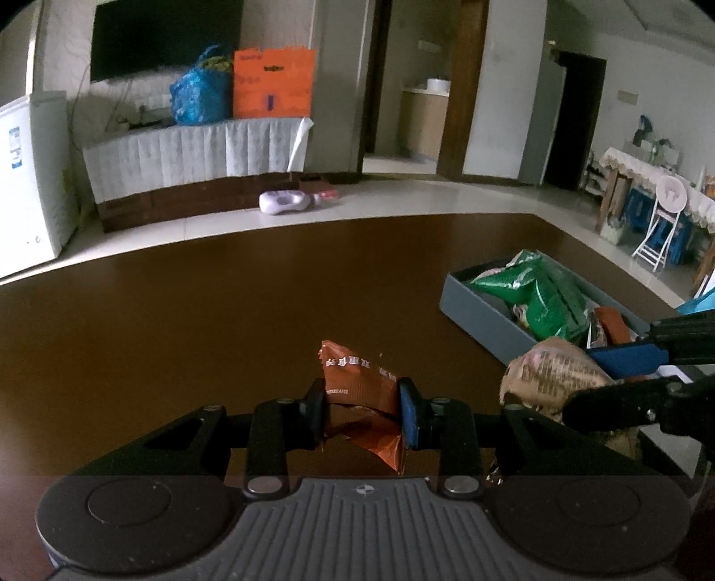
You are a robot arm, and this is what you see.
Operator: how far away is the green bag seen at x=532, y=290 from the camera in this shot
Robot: 30 centimeters
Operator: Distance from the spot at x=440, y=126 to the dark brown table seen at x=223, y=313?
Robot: 375 centimeters
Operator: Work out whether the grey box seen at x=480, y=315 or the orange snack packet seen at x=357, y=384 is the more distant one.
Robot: The grey box
